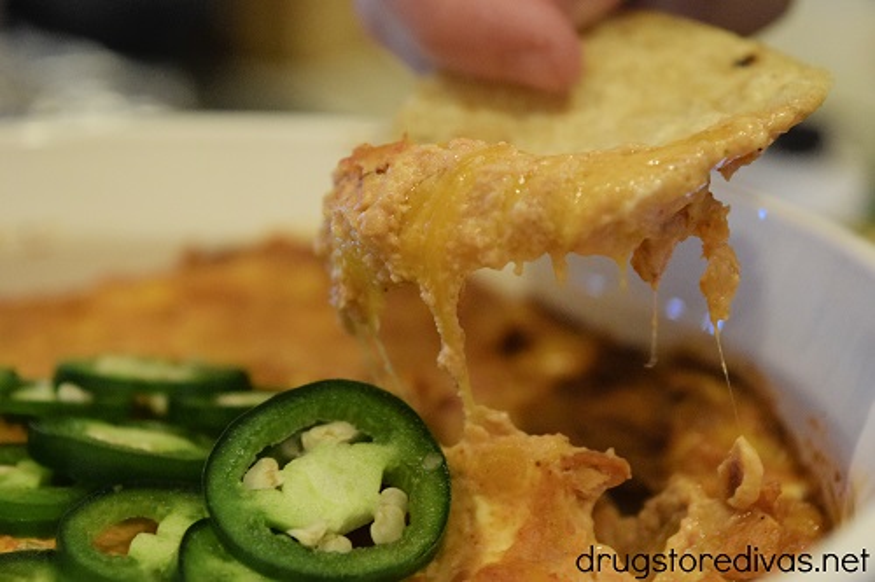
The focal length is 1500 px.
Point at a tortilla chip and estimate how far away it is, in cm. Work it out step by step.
Position in the image: (630, 91)
Edge pixels: (396, 119), (826, 74)
Apparent size = √((826 − 396)² + (119 − 74)²) = 432 px
Actual size ≈ 5.8 cm
Depth = focal length × actual size ÷ apparent size = 1500 × 5.8 ÷ 432 = 20.1 cm
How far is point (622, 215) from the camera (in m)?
0.154
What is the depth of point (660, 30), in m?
0.211
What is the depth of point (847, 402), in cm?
18.7
